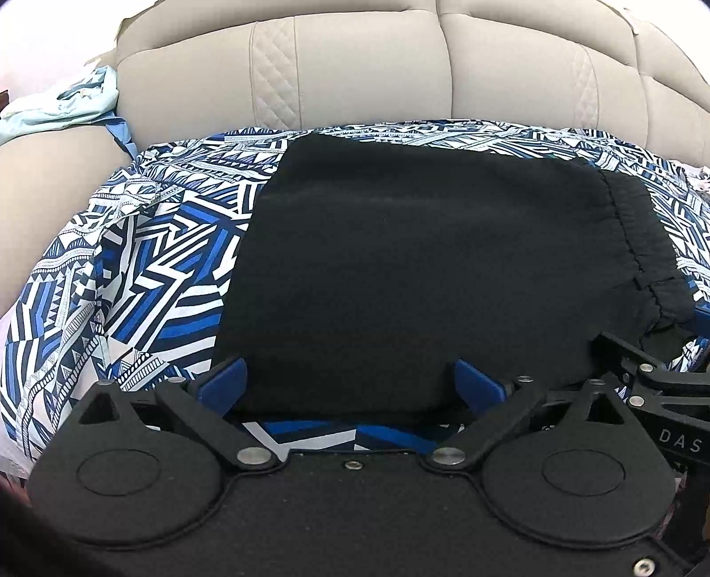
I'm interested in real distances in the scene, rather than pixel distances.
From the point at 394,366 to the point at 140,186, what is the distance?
0.342 m

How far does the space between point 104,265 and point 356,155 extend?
0.756ft

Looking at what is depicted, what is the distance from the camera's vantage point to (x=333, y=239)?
0.224 metres

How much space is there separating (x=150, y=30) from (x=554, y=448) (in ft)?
2.688

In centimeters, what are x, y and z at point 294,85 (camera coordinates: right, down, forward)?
(-10.4, -33.8, 50.6)

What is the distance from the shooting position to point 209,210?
10.90 inches

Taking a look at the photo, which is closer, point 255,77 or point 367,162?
point 367,162

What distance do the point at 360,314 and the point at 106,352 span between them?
0.566 ft

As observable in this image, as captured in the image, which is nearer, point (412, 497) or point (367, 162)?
point (412, 497)

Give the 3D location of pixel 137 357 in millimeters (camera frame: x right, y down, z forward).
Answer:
(-137, 50, 172)

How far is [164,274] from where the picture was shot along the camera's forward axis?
21.8 cm

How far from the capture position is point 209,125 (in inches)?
20.74

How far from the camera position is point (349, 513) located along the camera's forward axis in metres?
0.045

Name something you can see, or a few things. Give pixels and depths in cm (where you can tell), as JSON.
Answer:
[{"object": "light blue garment", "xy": [58, 107]}, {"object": "black pants", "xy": [413, 266], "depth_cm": 20.9}]

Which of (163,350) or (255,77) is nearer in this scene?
(163,350)

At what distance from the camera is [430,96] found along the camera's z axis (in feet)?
1.812

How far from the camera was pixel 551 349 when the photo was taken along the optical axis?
6.51 inches

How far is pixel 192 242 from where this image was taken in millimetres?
241
